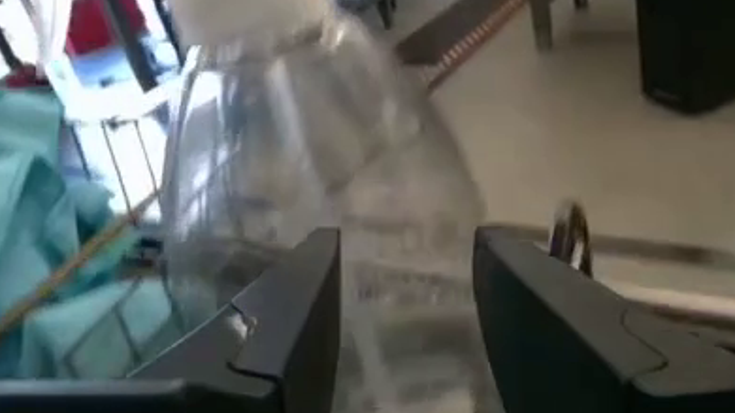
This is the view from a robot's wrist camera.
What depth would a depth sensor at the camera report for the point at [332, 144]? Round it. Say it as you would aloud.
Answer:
Fourteen centimetres
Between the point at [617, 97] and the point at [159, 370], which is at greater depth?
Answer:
The point at [617, 97]
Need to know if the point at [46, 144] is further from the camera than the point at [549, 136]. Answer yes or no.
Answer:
No
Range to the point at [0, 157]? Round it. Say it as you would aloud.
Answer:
Thirty-three centimetres
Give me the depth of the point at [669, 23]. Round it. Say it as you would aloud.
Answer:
One hundred ninety-six centimetres
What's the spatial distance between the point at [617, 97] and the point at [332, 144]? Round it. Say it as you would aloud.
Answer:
Two hundred forty-three centimetres
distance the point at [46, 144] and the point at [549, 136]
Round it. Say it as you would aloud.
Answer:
Two hundred six centimetres
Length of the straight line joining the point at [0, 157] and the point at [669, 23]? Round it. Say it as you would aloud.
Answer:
Two hundred ten centimetres
